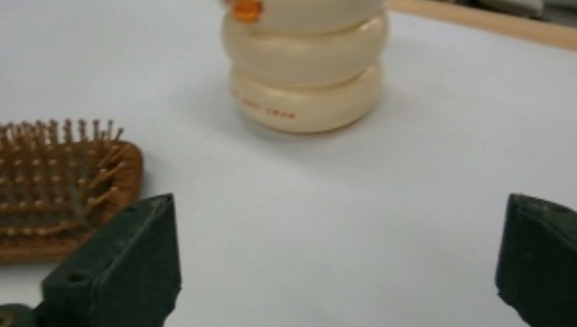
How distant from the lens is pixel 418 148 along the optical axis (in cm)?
26.0

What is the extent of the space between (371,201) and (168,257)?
0.154 m

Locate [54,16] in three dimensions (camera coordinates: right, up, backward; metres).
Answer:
(-0.237, 0.148, -0.447)

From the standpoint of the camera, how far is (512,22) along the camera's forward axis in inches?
16.80

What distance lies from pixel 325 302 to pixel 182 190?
0.354 feet

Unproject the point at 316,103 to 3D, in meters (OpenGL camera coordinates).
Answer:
(0.017, 0.035, -0.257)

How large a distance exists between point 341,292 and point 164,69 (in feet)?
0.805

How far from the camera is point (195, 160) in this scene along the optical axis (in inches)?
10.36

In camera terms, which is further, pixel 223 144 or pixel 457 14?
pixel 457 14

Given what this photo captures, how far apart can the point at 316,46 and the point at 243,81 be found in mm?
55

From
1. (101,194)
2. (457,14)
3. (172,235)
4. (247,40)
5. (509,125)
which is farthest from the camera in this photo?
(457,14)

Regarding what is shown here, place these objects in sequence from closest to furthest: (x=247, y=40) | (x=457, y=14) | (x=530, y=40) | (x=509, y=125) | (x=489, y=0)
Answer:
(x=247, y=40), (x=509, y=125), (x=530, y=40), (x=457, y=14), (x=489, y=0)

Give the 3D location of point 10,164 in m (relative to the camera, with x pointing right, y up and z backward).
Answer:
(-0.141, -0.001, -0.220)

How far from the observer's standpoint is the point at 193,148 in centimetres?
27.2

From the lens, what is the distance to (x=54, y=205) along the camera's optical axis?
202mm

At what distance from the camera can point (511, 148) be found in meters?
0.255

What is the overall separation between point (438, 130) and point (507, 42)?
0.147 metres

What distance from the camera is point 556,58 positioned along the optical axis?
13.15 inches

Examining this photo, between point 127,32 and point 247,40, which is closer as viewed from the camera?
point 247,40

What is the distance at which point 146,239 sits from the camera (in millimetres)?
83

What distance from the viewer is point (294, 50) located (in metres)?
0.236

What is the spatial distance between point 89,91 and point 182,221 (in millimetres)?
167
